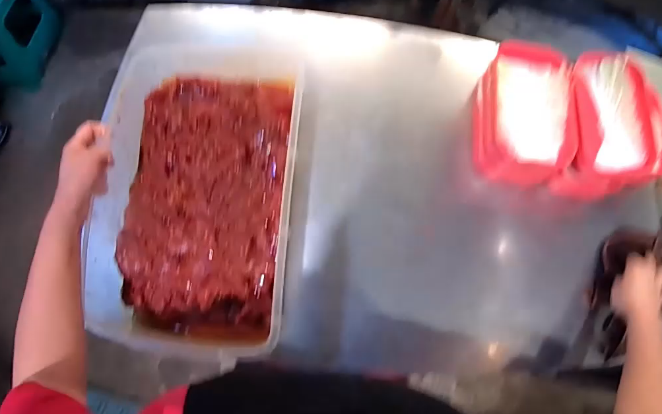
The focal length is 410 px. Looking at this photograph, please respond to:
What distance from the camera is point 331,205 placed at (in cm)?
56.5

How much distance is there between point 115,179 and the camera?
48.4 centimetres

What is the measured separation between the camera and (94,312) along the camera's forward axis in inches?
16.37

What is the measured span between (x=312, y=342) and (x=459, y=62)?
50.7cm

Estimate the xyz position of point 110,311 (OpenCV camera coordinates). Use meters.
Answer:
(-0.288, 0.130, 0.452)

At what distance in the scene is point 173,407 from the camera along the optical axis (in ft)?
0.812

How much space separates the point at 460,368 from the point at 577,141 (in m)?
0.363

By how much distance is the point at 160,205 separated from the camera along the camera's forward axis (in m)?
0.512

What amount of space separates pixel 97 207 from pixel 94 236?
35mm

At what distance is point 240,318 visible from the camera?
48.7 cm

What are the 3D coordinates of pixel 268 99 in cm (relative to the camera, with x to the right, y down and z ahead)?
(-9.0, -14.5, 54.4)

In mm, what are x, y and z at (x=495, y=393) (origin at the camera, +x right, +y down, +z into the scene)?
(553, 678, 1254)

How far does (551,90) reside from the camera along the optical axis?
0.528 meters

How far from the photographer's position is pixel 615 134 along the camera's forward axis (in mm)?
483

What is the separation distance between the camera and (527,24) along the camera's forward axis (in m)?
1.537

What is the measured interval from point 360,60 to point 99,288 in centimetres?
50.7
